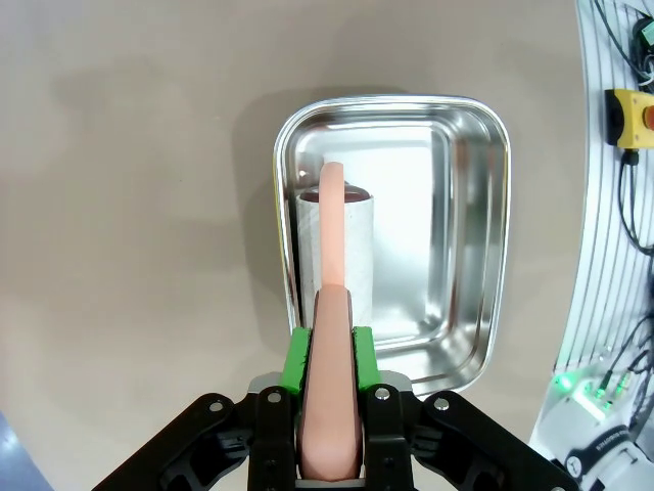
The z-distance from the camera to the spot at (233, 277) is 24.7 centimeters.
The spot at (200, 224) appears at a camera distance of 23.3 centimeters.
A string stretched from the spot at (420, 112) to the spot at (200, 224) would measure 15.7 centimeters.
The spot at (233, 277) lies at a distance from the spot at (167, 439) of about 16.8 centimeters.
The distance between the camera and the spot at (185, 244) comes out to 23.6 centimeters.
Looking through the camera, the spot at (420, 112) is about 21.2 centimeters away.
